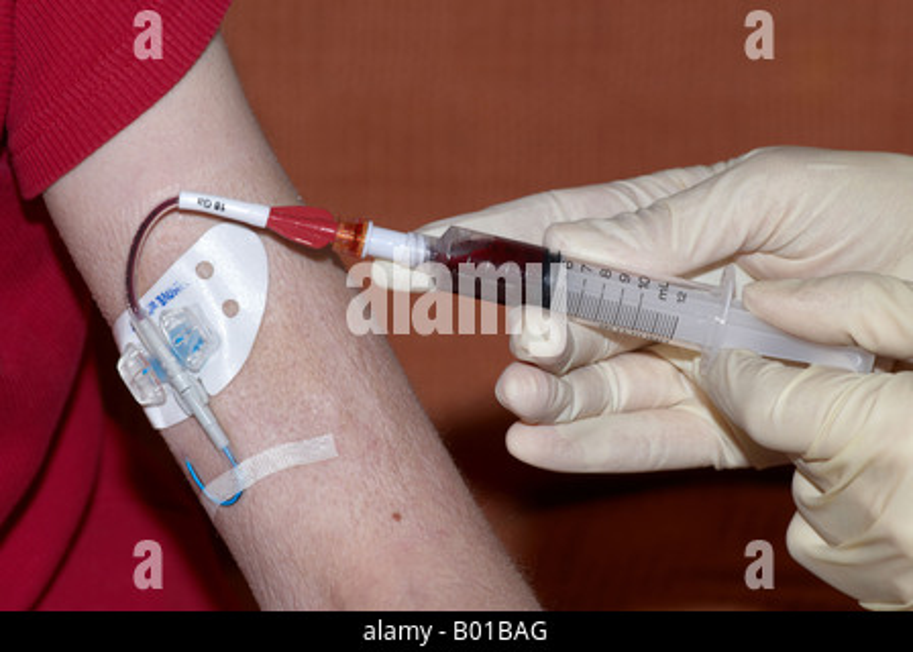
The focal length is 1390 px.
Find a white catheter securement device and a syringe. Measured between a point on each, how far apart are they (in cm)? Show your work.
White catheter securement device: pixel (200, 318), depth ≈ 34.2 cm
Syringe: pixel (555, 286), depth ≈ 37.6 cm
Gap across the image ≈ 9.0 cm
Depth gap = 37.6 - 34.2 = 3.4 cm
Distance = sqrt(gap across the image^2 + depth gap^2) = sqrt(9.0^2 + 3.4^2) = 9.6 cm
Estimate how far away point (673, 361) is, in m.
0.426
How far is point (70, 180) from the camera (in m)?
0.342
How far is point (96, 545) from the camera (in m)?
0.433
